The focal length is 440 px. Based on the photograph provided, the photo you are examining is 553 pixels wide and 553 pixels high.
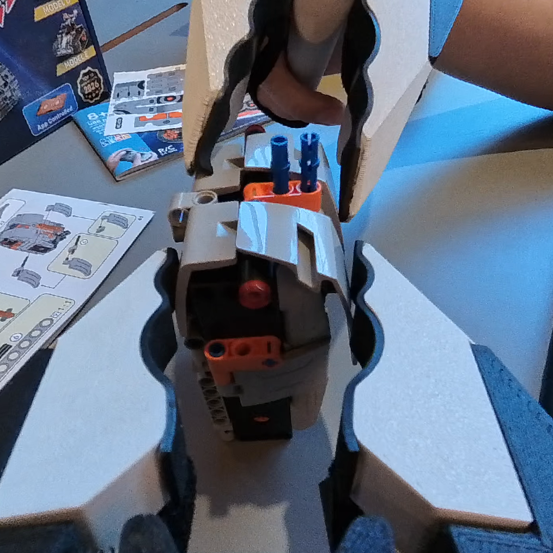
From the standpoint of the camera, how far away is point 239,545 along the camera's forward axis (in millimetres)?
167

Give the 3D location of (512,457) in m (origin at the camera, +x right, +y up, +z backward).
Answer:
(0.037, -0.029, -0.069)

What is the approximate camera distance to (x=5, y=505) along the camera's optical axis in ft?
0.20

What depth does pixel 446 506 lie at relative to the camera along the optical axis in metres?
0.06

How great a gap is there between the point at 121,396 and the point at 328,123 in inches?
7.49

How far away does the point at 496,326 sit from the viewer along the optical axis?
0.749 feet

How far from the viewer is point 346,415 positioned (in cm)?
7.6

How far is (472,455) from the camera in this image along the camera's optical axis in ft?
0.23

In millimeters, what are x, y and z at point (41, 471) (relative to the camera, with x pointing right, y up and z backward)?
(-36, -30, -66)

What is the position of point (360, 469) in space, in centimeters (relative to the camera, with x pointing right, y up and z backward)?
(1.4, -3.1, -7.0)

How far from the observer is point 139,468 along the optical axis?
6.7 cm

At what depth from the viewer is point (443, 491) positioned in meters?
0.06

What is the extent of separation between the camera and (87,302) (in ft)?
0.84

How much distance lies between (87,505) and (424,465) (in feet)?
0.17
